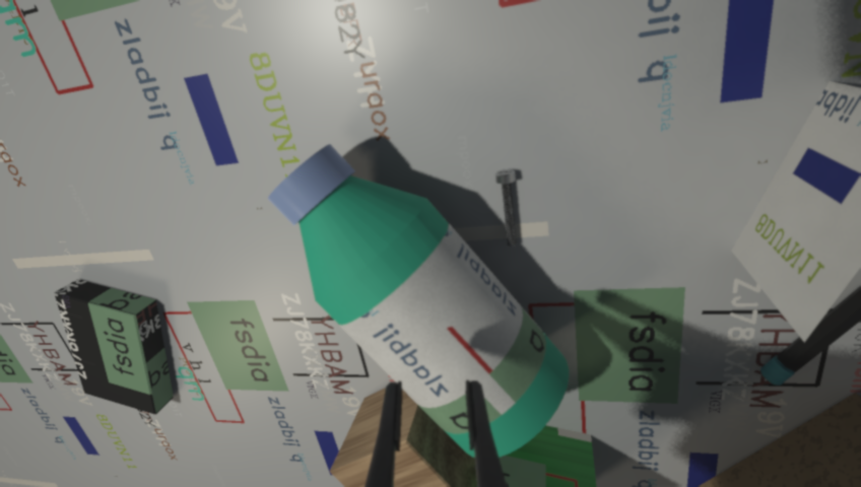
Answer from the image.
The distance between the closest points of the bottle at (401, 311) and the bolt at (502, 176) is 1.3 centimetres.
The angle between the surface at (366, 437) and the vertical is 0°.
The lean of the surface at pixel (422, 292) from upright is 52°.
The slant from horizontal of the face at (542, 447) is 90°.
